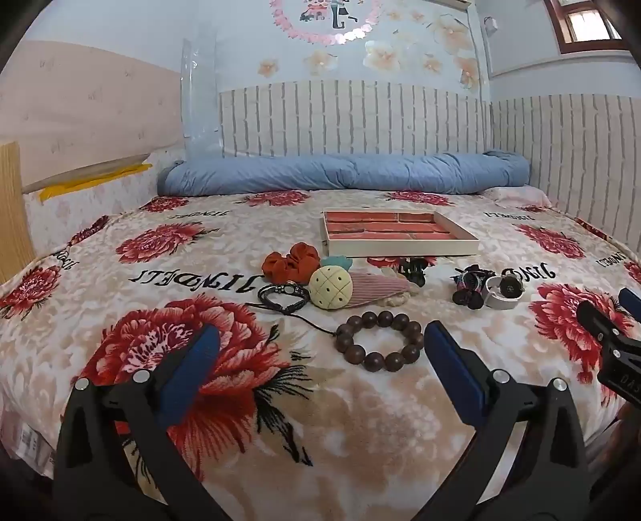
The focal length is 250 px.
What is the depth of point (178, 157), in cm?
123.1
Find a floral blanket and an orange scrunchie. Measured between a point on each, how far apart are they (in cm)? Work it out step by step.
Floral blanket: pixel (288, 431), depth ≈ 15.3 cm
Orange scrunchie: pixel (301, 261), depth ≈ 37.4 cm
Difference across the image ≈ 12.5 cm
Depth difference = 37.4 - 15.3 = 22.1 cm
Total distance = √(difference across the image² + depth difference²) = √(12.5² + 22.1²) = 25.4 cm
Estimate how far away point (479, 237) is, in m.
0.54
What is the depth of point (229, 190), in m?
1.06
